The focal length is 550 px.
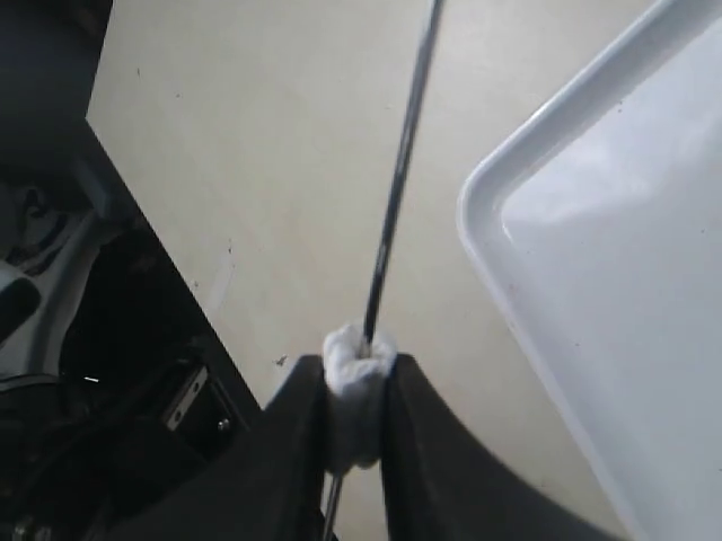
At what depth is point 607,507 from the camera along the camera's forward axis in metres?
0.24

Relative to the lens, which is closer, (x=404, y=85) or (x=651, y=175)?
(x=651, y=175)

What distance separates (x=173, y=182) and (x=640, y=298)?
0.45 meters

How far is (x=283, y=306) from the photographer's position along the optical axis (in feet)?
1.35

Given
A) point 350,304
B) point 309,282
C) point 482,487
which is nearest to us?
point 482,487

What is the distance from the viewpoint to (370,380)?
105mm

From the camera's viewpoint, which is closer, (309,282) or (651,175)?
(651,175)

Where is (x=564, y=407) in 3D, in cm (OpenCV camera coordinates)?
(8.9, 7.0, 24.4)

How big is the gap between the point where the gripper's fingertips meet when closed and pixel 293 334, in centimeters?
28.9

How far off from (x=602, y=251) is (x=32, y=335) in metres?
1.09

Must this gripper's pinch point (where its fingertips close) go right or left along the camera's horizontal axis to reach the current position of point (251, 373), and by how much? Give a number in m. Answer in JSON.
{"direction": "left", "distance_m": 0.085}

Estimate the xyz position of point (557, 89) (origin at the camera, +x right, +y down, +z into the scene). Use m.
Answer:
(0.091, -0.072, 0.256)

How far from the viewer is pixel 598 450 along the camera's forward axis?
23.4 cm

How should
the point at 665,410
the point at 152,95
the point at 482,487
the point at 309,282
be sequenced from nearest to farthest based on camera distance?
the point at 482,487
the point at 665,410
the point at 309,282
the point at 152,95

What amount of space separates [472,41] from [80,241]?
1.02 meters

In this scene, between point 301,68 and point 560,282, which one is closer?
point 560,282

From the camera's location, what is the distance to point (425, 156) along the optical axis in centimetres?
31.4

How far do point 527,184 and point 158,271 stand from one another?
86.0 centimetres

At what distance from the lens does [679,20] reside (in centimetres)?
21.7

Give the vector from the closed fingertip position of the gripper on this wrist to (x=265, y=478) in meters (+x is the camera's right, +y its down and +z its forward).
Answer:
(-0.011, -0.002, -0.048)

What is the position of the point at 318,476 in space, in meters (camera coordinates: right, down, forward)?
(-0.007, 0.040, 0.098)

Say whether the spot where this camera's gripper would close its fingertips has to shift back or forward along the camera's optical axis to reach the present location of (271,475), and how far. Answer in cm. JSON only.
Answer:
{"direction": "back", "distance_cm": 4.8}

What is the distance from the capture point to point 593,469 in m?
0.23

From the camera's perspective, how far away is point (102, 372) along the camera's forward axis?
42.35 inches

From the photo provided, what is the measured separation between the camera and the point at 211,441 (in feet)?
1.38

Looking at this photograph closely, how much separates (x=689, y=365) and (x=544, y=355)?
2.26 inches

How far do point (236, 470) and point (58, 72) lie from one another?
1424 millimetres
